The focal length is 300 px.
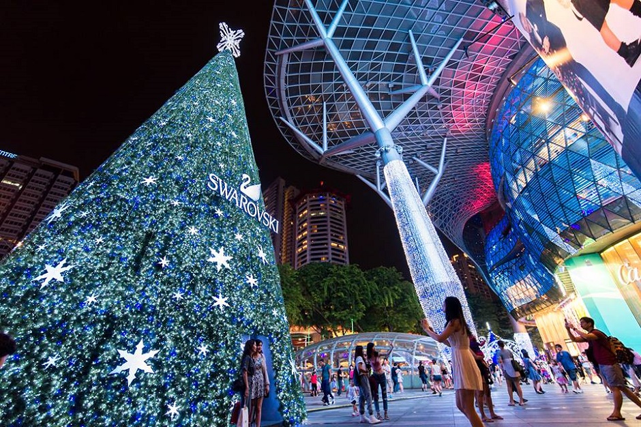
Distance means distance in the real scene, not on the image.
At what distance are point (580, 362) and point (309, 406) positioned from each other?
17.7m

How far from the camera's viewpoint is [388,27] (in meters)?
21.1

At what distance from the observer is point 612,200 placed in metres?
16.9

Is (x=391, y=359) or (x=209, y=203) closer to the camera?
(x=209, y=203)

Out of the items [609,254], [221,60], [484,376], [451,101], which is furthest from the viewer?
[451,101]

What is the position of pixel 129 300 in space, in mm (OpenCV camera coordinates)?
(-2288, 1044, 3592)

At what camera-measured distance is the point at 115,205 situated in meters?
4.20

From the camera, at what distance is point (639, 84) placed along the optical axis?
2.00 meters

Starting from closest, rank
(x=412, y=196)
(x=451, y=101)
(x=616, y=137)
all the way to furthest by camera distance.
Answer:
(x=616, y=137) → (x=412, y=196) → (x=451, y=101)

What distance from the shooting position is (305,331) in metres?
36.0

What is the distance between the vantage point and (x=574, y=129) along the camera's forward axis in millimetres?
17984

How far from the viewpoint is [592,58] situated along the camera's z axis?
8.26 feet

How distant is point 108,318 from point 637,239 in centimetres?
2488

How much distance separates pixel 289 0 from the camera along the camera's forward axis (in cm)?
2027

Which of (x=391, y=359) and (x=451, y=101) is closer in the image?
(x=391, y=359)

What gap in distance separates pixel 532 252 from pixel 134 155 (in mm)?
31614

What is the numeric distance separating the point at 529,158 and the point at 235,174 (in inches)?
925

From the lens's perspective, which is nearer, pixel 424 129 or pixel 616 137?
pixel 616 137

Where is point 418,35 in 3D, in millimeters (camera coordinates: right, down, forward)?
(7089, -12869, 21672)

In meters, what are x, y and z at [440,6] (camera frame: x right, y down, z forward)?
(8.08, -13.98, 20.20)

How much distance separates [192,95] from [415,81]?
22.7 meters

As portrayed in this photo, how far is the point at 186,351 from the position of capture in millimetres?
3609

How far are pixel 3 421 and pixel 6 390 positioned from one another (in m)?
0.25
